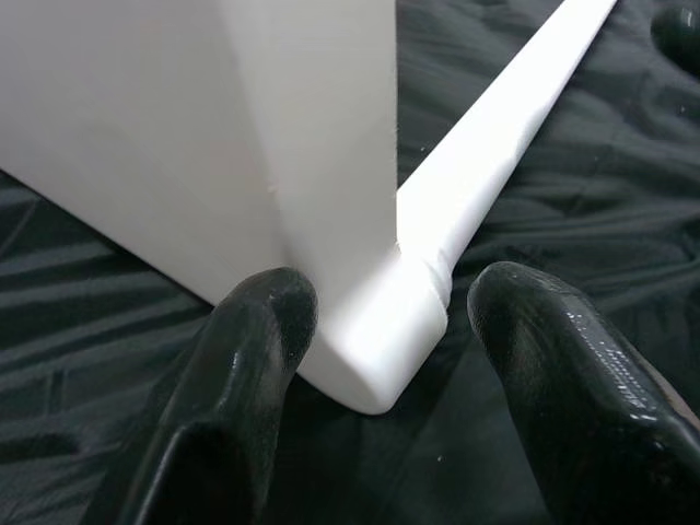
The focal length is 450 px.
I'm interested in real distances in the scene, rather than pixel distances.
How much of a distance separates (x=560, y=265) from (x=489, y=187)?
0.045 m

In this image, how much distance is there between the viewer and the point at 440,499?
136 millimetres

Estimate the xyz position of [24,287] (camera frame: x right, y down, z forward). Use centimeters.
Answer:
(-15.0, 1.1, 20.3)

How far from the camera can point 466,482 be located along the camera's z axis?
5.44 inches

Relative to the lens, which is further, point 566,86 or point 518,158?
point 566,86

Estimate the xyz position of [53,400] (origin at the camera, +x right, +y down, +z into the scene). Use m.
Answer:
(-0.112, 0.052, 0.167)

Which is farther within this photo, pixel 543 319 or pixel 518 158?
pixel 518 158

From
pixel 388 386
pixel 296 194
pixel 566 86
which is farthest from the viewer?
pixel 566 86

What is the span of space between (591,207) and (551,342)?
170 millimetres

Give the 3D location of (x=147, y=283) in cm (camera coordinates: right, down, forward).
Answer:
(-8.9, 0.9, 19.4)

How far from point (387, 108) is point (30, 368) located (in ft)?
0.571

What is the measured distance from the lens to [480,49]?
0.302 meters

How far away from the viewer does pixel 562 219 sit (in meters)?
0.204

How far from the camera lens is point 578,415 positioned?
0.199 ft

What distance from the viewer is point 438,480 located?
13.9 cm

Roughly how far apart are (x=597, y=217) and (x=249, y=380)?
0.645 ft

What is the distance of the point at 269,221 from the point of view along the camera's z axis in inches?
3.63

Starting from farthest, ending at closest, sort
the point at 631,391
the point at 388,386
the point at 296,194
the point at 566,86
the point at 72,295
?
1. the point at 566,86
2. the point at 72,295
3. the point at 388,386
4. the point at 296,194
5. the point at 631,391

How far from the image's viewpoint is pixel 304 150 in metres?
0.087

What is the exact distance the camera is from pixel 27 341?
185mm

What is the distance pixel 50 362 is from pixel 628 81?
0.343m

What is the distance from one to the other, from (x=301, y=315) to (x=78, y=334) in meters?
0.142

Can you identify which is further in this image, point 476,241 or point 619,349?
point 476,241
